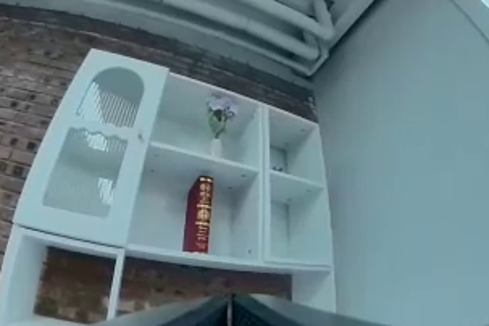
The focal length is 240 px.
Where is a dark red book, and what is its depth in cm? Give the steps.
Pixel: (200, 212)
Opposite edges: (195, 253), (202, 175)
Apparent span = sqrt((202 - 195)**2 + (253 - 175)**2) = 78 px
Actual span ~ 25.6 cm
Distance = focal length * actual span / apparent span = 240 * 25.6 / 78 = 78.8 cm
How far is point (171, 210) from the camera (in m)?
0.92
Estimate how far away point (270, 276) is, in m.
1.01
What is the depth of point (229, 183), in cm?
93.9
